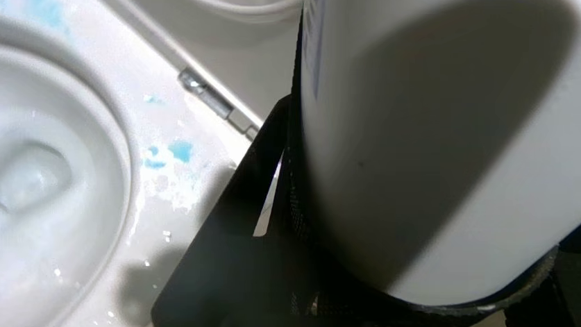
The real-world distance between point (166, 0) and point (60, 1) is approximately 12.1 cm.
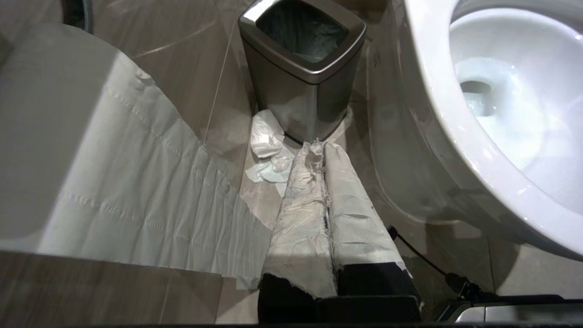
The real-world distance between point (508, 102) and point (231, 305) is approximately 71.1 cm.
